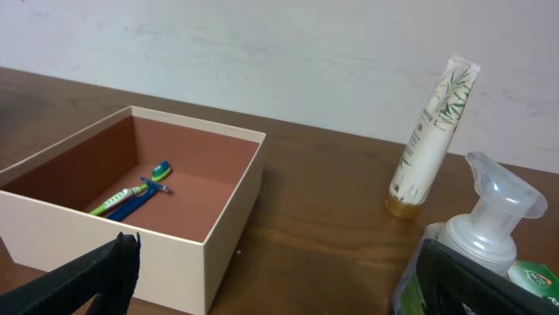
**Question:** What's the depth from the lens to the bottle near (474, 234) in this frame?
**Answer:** Roughly 7.2 inches

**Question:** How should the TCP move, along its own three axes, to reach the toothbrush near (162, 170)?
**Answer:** Left: 6.3 inches, down: 4.2 inches and forward: 10.7 inches

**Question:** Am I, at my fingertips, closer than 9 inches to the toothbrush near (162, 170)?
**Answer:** Nope

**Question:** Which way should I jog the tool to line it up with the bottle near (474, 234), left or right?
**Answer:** Right

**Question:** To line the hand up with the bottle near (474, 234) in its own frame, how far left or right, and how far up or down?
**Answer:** Right: 5.1 inches and down: 2.0 inches

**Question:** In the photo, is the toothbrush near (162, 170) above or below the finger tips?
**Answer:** Above

